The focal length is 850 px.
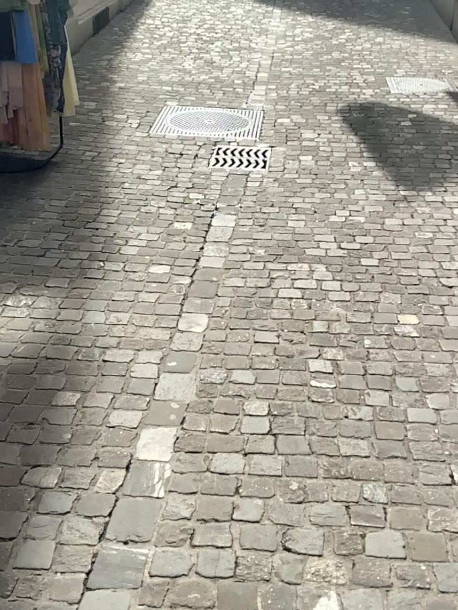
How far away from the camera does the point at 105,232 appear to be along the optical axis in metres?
4.22

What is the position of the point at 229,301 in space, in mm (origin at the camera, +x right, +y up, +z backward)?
(5, 18, -3556)

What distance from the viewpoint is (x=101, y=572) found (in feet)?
7.00

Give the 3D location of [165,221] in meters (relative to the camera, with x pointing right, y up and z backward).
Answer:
(-0.32, 0.43, -4.38)

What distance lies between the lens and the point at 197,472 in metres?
2.51

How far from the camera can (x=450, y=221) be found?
448 cm

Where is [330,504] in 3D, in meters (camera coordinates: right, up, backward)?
(0.28, -0.55, -2.37)

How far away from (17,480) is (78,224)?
2062 millimetres

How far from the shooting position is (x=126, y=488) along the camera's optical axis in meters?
2.44

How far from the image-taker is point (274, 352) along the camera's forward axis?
316cm

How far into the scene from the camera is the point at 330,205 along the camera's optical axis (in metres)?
4.68

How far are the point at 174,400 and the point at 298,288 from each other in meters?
1.02

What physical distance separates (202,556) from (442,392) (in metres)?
1.14

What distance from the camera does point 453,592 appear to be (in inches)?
80.7

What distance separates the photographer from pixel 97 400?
9.40 ft
